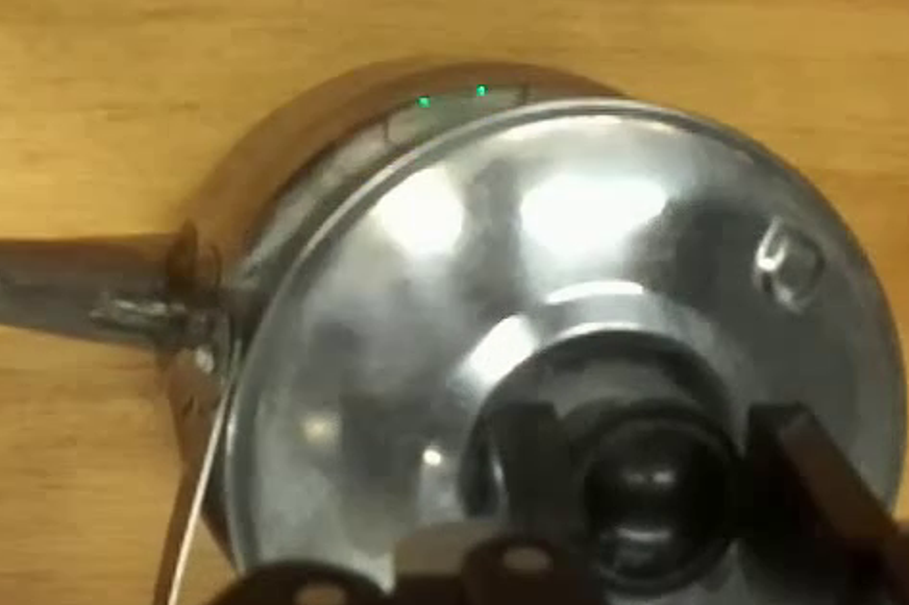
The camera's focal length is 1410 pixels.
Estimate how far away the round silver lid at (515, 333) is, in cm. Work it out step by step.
Real size ≈ 8.7 cm
Edges: (237, 379), (873, 274)
Size in the image = √((873 − 237)² + (379 − 274)²) = 645 px
Distance from the camera = focal length × real size ÷ size in the image = 1410 × 8.7 ÷ 645 = 19.0 cm
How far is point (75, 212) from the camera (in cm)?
28.6
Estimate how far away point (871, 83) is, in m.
0.324
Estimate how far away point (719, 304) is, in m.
0.185
